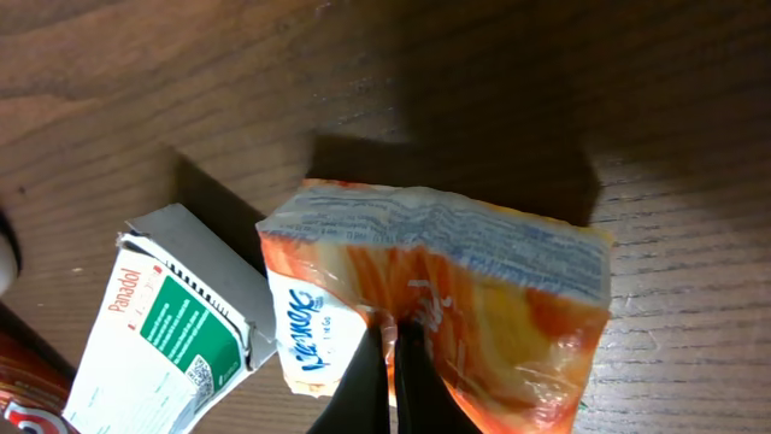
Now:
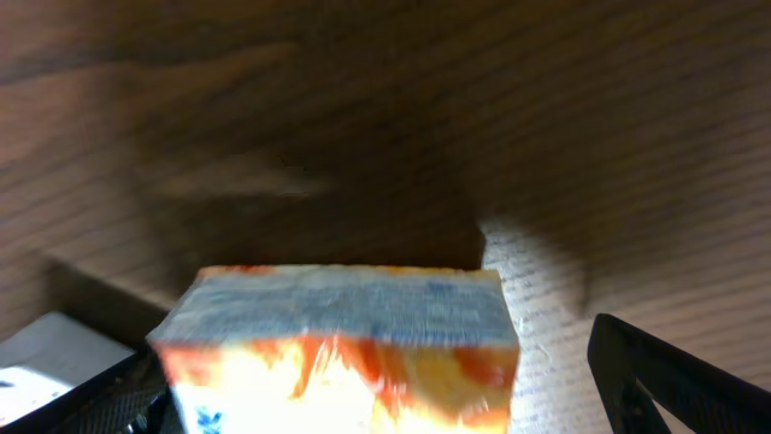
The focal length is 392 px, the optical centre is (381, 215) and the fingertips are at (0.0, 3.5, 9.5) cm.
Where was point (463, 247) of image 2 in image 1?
[572, 199]
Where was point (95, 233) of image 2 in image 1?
[217, 137]
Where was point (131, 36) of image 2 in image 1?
out of view
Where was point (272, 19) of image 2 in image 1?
out of view
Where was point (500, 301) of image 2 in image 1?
[601, 263]
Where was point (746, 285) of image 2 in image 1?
out of view
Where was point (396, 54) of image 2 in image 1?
out of view
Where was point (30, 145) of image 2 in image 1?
[177, 48]
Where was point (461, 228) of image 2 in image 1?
[575, 177]
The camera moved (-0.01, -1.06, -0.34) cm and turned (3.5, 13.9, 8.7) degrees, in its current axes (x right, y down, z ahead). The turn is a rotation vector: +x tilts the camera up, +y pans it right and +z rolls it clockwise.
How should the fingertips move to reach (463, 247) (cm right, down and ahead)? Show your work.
In image 1: (572, 199)
Lens distortion: small
With the camera's turn undone = (572, 199) rotated by (-3.5, -13.9, -8.7) degrees = (462, 204)
Parallax in y = 204 - 247 = -43 px
Pixels from centre = 204 - 215 = -11 px
Depth = (focal length * move down - pixels from centre * move ahead) / parallax = (392 * (-1.06) - (-11) * (-0.34)) / (-43) = (-415.52 - 3.74) / (-43) = -419.26 / (-43) = 9.8 cm
Right of the camera = (x - centre x) * depth / focal length = (463 - 381) * 9.8 / 392 = 2.1 cm
Down from the camera = (y - centre y) * depth / focal length = (247 - 215) * 9.8 / 392 = 0.8 cm
From the fingertips = (right, down, depth) - fingertips = (2.1, 0.8, 9.8) - (0.0, 3.5, 9.5) = (2.1, -2.7, 0.3) cm
If I closed now, would that point be between the fingertips? no
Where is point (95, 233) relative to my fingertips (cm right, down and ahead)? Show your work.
In image 1: (217, 137)
Lens distortion: small
With the camera's turn undone = (217, 137) rotated by (-3.5, -13.9, -8.7) degrees = (82, 189)
Parallax in y = 189 - 233 = -44 px
Pixels from centre = 189 - 215 = -26 px
Depth = (focal length * move down - pixels from centre * move ahead) / parallax = (392 * (-1.06) - (-26) * (-0.34)) / (-44) = (-415.52 - 8.84) / (-44) = -424.36 / (-44) = 9.6 cm
Right of the camera = (x - centre x) * depth / focal length = (95 - 381) * 9.6 / 392 = -7.0 cm
Down from the camera = (y - centre y) * depth / focal length = (233 - 215) * 9.6 / 392 = 0.4 cm
From the fingertips = (right, down, depth) - fingertips = (-7.0, 0.4, 9.6) - (0.0, 3.5, 9.5) = (-7.0, -3.1, 0.1) cm
If I closed now, would that point be between the fingertips? no
